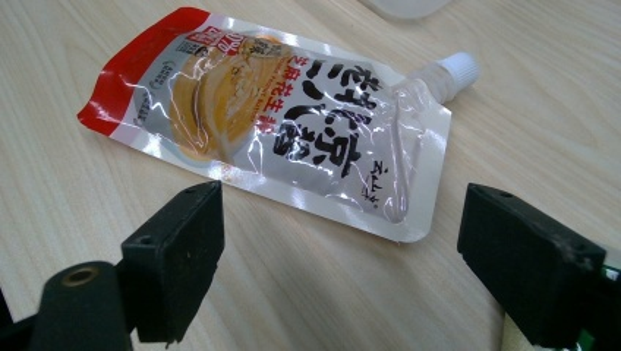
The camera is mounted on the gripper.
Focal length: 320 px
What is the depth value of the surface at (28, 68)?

Approximately 0.178 m

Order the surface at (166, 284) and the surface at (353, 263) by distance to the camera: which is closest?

The surface at (166, 284)

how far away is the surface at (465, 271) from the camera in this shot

Approximately 0.126 m

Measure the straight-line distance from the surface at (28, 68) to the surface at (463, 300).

Approximately 0.249 m

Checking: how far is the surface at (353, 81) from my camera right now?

Approximately 0.145 m

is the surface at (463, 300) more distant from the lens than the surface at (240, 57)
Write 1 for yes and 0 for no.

0

